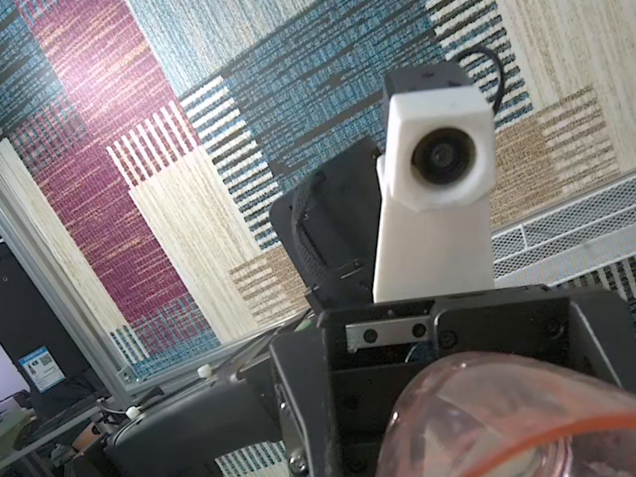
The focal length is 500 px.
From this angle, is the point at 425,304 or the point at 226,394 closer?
the point at 425,304

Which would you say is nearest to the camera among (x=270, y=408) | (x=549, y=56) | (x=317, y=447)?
(x=317, y=447)

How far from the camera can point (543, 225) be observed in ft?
1.886

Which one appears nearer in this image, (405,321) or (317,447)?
(317,447)

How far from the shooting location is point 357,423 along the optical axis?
20.0 cm

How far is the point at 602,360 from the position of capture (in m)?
0.155

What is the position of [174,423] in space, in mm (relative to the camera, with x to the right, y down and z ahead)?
(-108, 134, 385)

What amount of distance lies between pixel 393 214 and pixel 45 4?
693mm

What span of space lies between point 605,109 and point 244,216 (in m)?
0.468

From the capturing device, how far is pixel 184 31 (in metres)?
0.677

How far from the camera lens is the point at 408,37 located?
599 millimetres

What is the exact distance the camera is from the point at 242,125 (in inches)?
27.04

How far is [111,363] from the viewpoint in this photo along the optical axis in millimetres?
855

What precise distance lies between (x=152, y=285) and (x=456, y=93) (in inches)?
27.84

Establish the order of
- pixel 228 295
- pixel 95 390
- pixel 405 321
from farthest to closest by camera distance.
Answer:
pixel 95 390, pixel 228 295, pixel 405 321

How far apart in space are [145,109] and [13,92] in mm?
200

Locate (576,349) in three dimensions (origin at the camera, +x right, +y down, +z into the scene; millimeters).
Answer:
(98, 39, 176)

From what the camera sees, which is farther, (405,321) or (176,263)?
(176,263)

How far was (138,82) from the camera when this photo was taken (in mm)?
714

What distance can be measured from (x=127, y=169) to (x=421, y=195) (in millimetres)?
656

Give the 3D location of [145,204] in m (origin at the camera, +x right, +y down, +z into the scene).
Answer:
(-0.241, -0.040, 0.763)

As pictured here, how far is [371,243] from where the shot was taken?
26.0 centimetres

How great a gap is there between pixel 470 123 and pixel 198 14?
0.577 metres
